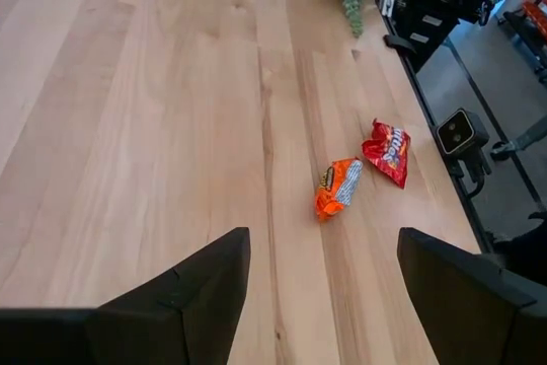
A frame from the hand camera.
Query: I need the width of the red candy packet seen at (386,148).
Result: about 5.2 cm
